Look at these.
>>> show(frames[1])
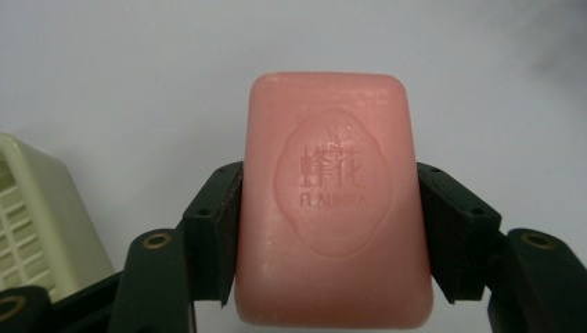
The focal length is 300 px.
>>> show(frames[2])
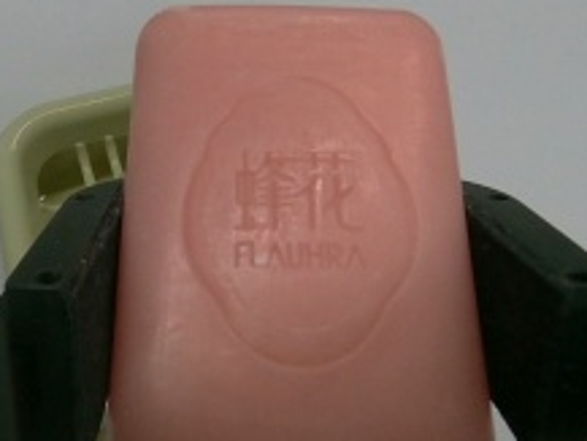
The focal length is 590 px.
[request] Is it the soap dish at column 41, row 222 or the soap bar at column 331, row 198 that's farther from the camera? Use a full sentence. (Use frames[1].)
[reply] Of the soap dish at column 41, row 222 and the soap bar at column 331, row 198, the one with the larger depth is the soap dish.
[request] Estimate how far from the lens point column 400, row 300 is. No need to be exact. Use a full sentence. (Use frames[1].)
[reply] Measured from the camera, point column 400, row 300 is 7 cm away.
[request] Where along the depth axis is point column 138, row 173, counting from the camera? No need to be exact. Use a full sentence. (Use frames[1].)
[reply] The camera is separated from point column 138, row 173 by 17 cm.
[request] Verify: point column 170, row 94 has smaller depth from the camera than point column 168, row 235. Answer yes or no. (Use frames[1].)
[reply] no
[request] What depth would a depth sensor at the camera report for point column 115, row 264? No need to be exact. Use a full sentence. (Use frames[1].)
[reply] The camera sees point column 115, row 264 at a depth of 15 cm.
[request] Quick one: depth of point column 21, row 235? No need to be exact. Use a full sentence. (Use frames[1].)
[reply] The range from the camera to point column 21, row 235 is 14 cm.
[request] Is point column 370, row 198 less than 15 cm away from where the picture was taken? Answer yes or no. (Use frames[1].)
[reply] yes
